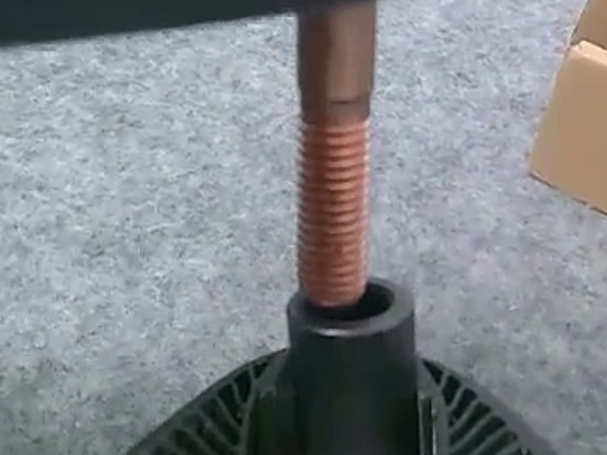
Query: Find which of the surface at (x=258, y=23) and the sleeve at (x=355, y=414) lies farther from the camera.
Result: Looks like the surface at (x=258, y=23).
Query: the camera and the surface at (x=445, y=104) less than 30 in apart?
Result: yes
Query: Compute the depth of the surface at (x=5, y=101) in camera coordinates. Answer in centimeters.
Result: Roughly 33.6 cm.
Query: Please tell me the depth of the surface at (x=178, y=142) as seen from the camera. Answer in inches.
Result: About 12.7 in.
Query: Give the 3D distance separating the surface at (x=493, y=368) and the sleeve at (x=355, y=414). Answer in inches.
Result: Around 6.1 in, point to point.
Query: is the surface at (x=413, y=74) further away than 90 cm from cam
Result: no
